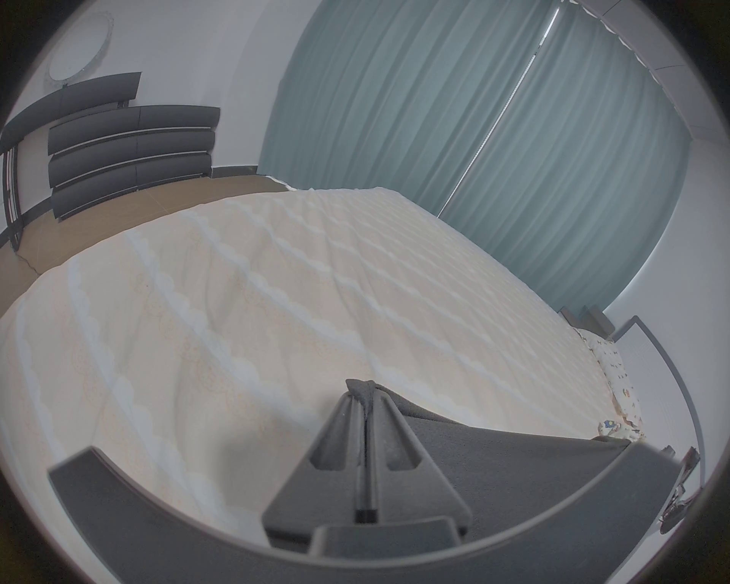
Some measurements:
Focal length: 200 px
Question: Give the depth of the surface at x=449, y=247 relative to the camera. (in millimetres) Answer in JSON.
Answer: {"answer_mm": 616}

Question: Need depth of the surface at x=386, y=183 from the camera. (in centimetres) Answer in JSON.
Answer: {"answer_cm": 134.8}

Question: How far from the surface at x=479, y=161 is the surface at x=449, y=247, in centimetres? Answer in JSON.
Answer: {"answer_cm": 93.1}

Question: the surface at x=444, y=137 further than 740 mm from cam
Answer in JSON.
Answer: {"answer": true}

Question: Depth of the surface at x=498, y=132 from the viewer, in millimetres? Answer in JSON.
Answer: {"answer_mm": 880}

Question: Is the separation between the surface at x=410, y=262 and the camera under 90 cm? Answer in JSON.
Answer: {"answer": true}

